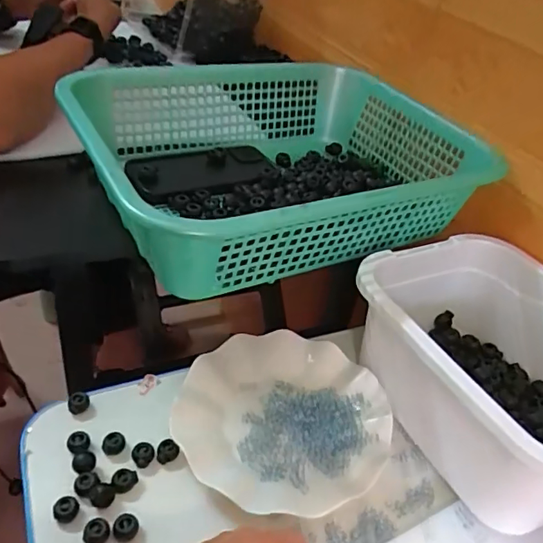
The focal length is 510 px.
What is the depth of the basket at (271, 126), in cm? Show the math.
Edge pixels: (98, 179), (506, 165)
Real size ≈ 42.3 cm
Size in pixels = √((506 - 98)² + (179 - 165)²) = 408 px
Depth = focal length × real size / size in pixels = 510 × 42.3 / 408 = 52.9 cm
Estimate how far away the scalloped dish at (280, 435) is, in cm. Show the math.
Edge pixels: (169, 424), (392, 424)
Real size ≈ 19.9 cm
Size in pixels = 392 - 169 = 223 px
Depth = focal length × real size / size in pixels = 510 × 19.9 / 223 = 45.5 cm
